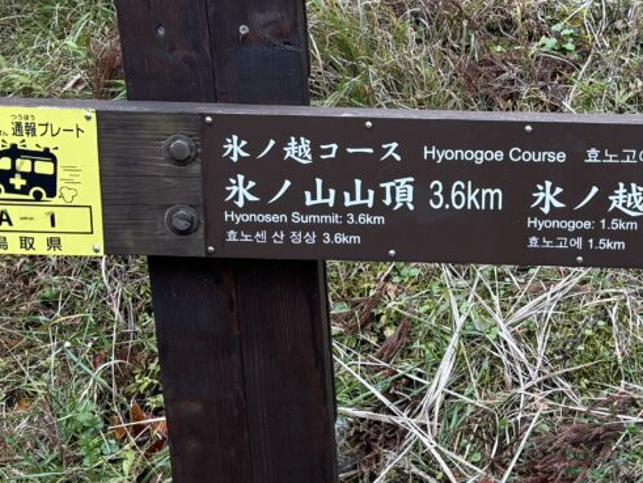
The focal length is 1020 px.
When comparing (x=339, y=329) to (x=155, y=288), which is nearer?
(x=155, y=288)

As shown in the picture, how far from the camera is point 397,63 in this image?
10.9 feet

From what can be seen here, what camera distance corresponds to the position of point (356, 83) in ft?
10.7

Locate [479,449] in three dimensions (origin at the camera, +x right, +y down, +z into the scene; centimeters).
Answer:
(42, 56, 272)

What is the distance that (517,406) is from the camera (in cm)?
277

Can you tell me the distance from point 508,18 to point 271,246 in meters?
2.25

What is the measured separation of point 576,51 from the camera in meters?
3.49

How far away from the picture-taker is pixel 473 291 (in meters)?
2.97

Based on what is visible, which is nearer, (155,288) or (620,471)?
(155,288)

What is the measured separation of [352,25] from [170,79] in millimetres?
1865

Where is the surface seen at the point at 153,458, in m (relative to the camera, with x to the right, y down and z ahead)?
(-0.44, 0.58, 2.84)

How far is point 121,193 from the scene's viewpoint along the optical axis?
5.23ft

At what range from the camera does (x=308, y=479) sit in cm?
179

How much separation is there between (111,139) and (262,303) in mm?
350

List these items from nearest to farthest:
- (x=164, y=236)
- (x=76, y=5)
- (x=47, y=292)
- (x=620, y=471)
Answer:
1. (x=164, y=236)
2. (x=620, y=471)
3. (x=47, y=292)
4. (x=76, y=5)

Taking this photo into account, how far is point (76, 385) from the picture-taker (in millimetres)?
2990

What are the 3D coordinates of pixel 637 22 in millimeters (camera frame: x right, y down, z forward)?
(1135, -790, 3565)

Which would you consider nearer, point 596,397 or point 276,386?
point 276,386

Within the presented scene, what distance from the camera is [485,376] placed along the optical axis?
2.82 metres

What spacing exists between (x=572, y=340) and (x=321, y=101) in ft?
3.71

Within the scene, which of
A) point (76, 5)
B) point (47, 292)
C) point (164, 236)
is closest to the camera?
point (164, 236)

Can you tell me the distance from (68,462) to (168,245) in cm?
147

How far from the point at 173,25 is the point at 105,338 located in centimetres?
166
